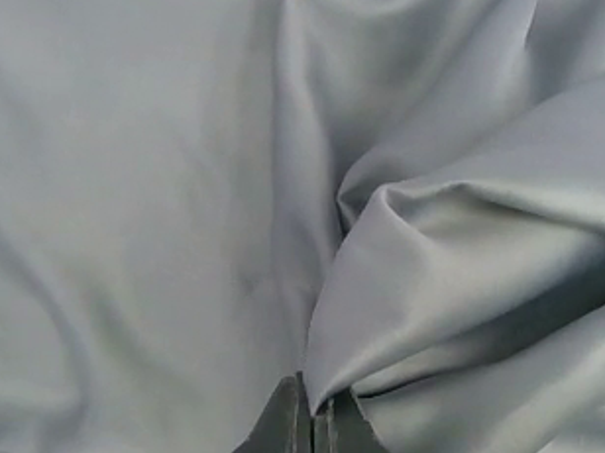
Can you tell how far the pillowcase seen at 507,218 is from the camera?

185 mm

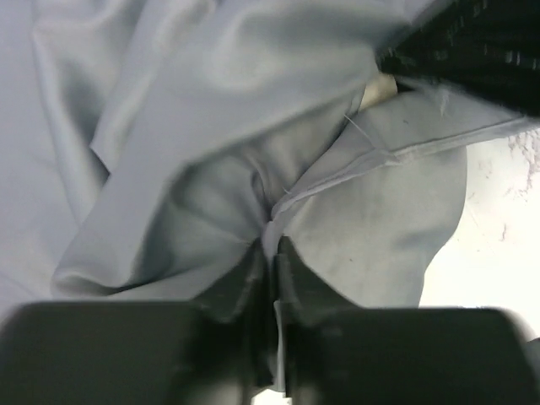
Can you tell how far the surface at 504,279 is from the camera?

246 mm

